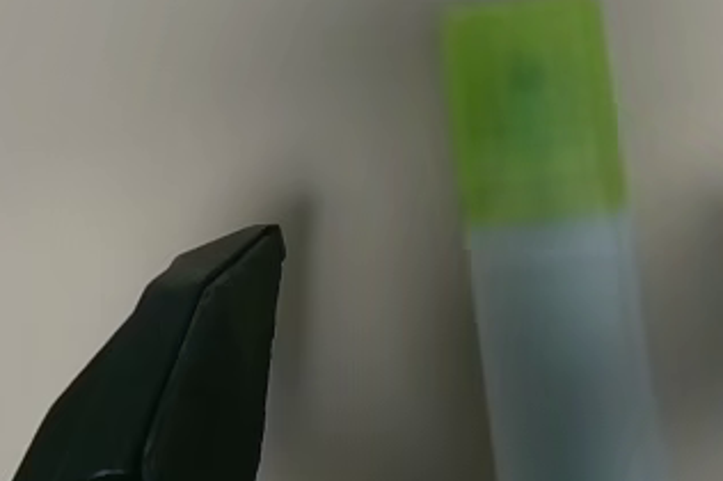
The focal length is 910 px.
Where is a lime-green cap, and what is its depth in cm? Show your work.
Location: (531, 111)
Endpoints: (452, 120), (613, 99)
Size in pixels = √((613 − 452)² + (120 − 99)²) = 162 px
Real size ≈ 2.6 cm
Distance from the camera = focal length × real size ÷ size in pixels = 910 × 2.6 ÷ 162 = 14.6 cm
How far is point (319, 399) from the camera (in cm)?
15.1
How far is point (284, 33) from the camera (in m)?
0.16
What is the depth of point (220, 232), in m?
0.15
